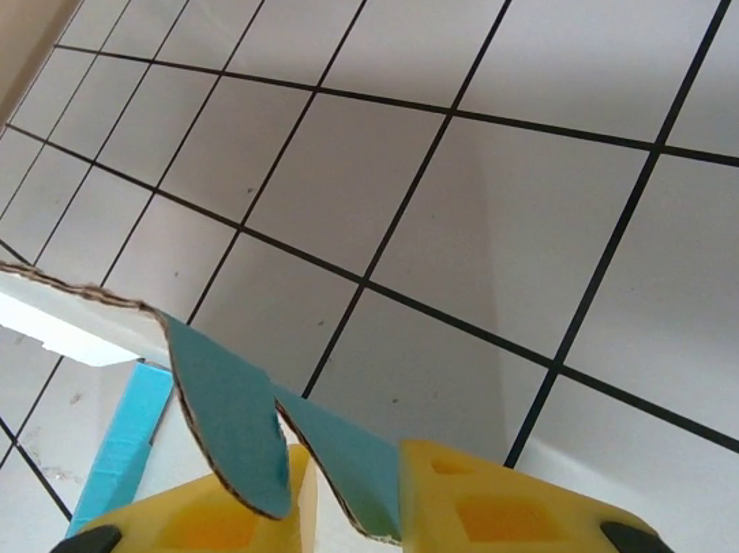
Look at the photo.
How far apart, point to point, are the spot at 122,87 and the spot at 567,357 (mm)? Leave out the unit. 430
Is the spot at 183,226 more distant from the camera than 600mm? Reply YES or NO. NO
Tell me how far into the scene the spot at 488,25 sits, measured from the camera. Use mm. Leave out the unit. 289
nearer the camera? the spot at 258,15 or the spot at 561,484 spot at 561,484
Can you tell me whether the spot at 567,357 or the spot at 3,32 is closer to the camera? spot at 567,357
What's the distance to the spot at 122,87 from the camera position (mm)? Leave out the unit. 458
